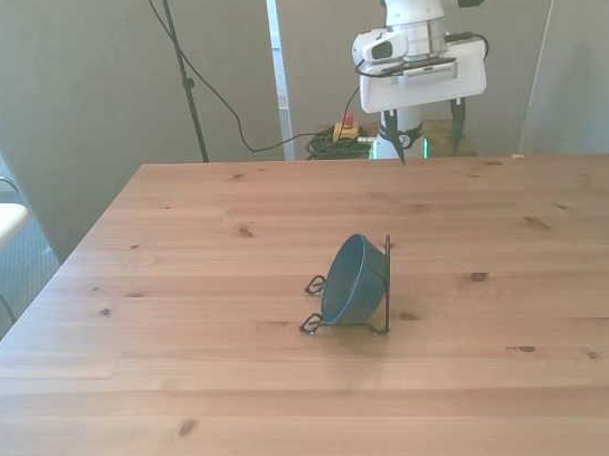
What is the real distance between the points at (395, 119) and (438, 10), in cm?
17.2
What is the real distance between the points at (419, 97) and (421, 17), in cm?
12.1
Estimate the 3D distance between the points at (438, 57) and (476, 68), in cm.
6.2
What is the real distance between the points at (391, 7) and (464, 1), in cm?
13.5
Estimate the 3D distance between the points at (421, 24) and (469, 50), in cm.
9.3
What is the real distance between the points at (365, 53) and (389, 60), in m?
0.037
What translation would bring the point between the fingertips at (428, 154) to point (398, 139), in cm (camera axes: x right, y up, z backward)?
-5.5, 2.4, 2.3
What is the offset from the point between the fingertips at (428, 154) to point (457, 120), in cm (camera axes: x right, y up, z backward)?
4.0, 5.3, 3.6
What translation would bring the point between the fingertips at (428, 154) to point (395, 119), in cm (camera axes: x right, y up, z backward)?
-6.2, 5.5, 3.6
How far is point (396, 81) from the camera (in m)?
0.683
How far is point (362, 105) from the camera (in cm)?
69.6
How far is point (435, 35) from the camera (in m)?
0.633
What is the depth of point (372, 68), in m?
0.665
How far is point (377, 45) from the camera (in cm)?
65.2
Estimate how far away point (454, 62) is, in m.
0.669
